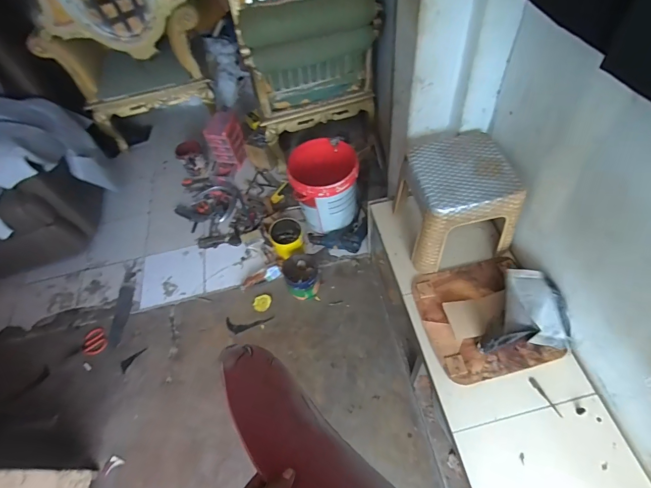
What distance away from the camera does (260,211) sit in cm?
189.4

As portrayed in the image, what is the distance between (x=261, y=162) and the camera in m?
1.99

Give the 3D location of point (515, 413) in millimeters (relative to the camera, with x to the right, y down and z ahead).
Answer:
(488, 433, 903)

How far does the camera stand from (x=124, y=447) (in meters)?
1.31

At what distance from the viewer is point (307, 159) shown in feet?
4.91

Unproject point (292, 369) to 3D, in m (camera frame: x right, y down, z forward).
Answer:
(-0.131, 0.506, 1.470)

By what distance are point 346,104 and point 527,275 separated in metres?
1.21

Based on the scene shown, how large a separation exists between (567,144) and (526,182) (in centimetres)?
19.8

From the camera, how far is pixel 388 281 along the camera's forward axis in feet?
5.16

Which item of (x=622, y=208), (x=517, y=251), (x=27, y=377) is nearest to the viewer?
(x=622, y=208)

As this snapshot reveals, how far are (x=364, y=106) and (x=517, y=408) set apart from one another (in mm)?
1458

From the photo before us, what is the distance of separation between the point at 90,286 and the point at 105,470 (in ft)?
2.71

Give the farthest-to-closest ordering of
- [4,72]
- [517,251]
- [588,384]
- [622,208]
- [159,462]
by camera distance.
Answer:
[4,72]
[159,462]
[517,251]
[588,384]
[622,208]

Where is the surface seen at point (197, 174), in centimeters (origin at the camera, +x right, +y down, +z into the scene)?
(-72.7, -39.7, 206.7)

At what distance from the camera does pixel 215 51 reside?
2.41m

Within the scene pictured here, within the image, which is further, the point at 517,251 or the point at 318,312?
the point at 318,312

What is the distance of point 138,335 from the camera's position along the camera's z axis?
156.2 cm

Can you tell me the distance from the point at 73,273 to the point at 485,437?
6.035 feet

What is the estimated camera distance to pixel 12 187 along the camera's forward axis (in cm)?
149.4

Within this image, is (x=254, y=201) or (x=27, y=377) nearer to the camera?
(x=27, y=377)

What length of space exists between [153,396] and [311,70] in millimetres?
1507

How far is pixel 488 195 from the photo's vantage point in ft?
3.10
